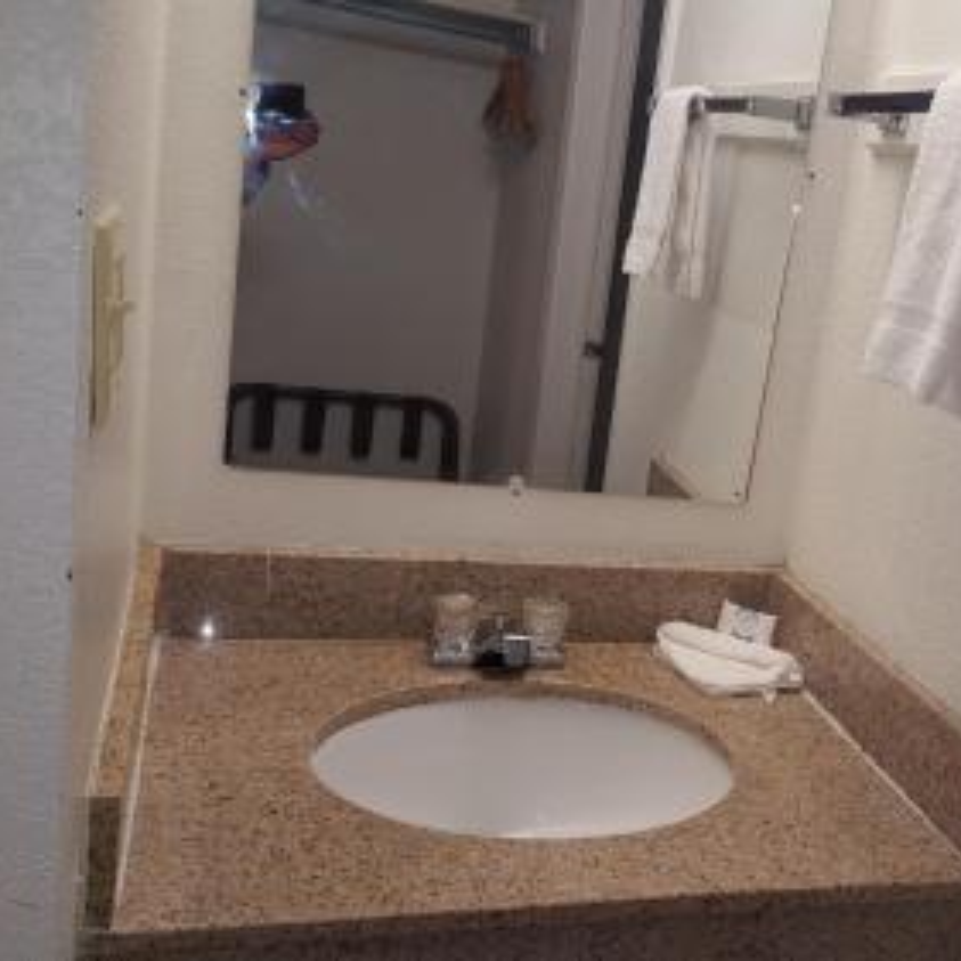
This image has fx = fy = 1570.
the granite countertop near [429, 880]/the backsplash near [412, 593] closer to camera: granite countertop
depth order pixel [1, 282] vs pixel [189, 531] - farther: pixel [189, 531]
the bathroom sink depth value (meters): 1.88
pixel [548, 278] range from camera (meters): 1.91
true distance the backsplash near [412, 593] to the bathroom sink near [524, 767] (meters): 0.25
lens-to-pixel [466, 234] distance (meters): 1.86
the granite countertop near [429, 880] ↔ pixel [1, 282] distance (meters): 0.65
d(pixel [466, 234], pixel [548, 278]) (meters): 0.12
